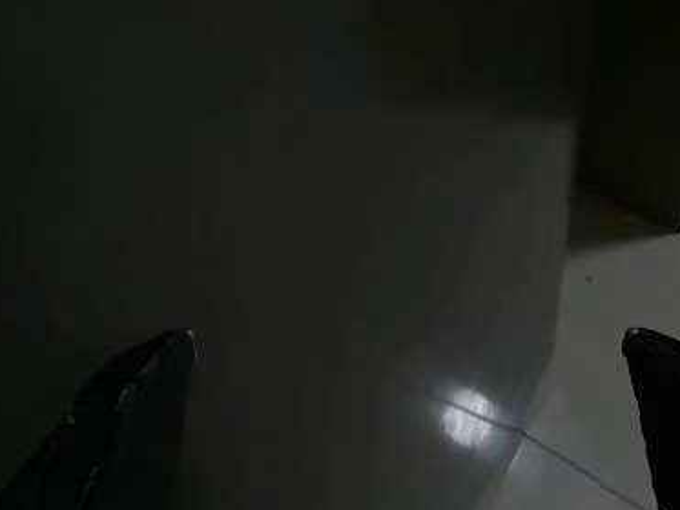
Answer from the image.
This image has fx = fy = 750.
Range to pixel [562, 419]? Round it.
Estimated at 0.77 metres.
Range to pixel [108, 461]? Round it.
Estimated at 0.08 metres.
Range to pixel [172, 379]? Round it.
Estimated at 0.11 metres.
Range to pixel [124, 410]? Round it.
Estimated at 0.09 metres.
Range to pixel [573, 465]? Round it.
Estimated at 0.74 metres.
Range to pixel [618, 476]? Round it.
Estimated at 0.73 metres.
